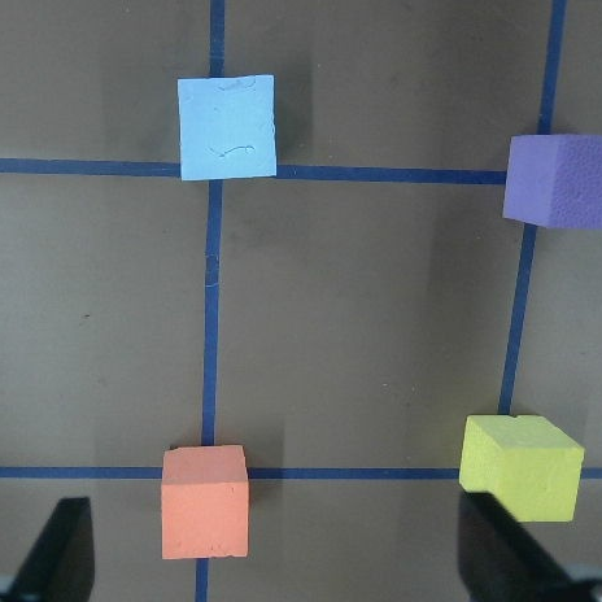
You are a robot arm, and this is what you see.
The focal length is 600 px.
In this image, how far are the gripper's fingertips from the yellow cube at pixel (523, 459)?
~34 cm
Would you need to slide right to line up with the purple cube at pixel (568, 180)?
yes
How far must the fingertips go to be at the top block at pixel (226, 114)?
~27 cm
